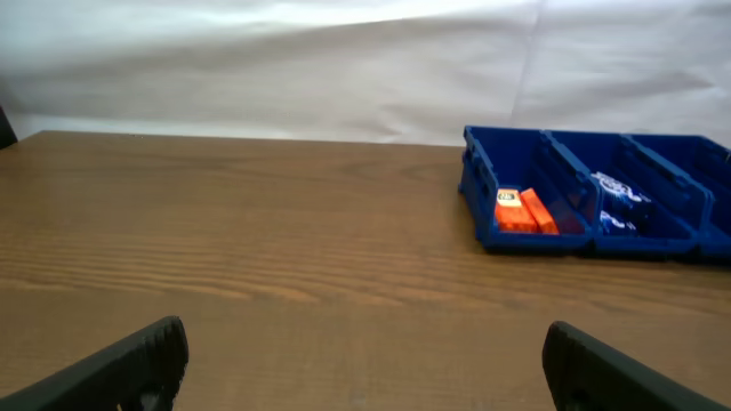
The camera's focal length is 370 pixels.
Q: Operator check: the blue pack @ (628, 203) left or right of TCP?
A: right
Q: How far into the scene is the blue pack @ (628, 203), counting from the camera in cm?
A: 37.9 cm
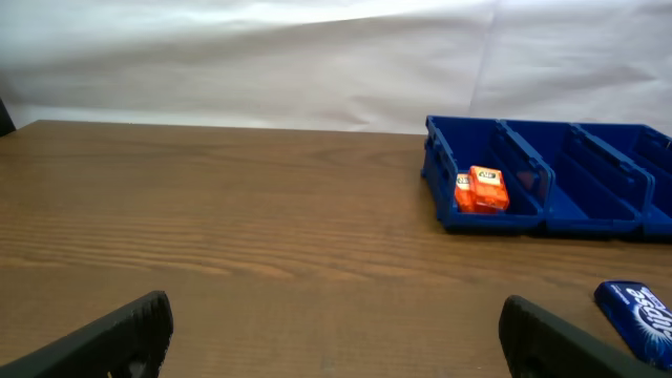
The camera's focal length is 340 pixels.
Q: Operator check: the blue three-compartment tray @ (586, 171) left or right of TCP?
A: right
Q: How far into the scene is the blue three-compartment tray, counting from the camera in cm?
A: 40.6 cm
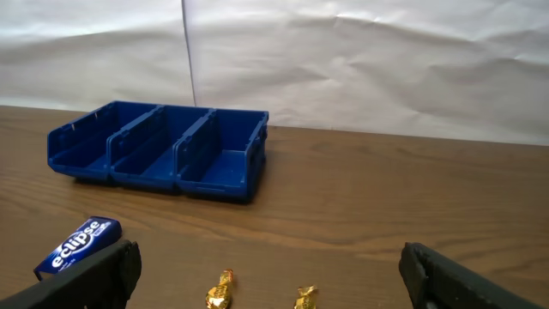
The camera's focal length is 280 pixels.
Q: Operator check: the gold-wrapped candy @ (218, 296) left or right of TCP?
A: left
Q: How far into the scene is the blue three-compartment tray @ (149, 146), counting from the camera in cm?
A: 45.6 cm
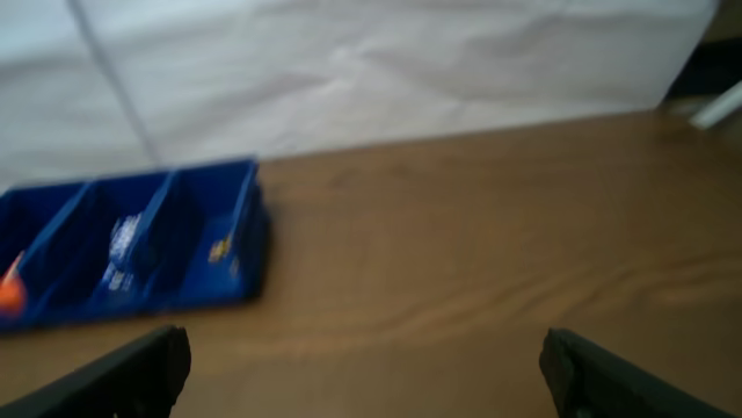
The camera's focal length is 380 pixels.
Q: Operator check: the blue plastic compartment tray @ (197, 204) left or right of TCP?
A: left
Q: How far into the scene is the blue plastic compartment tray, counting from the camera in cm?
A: 45.5 cm
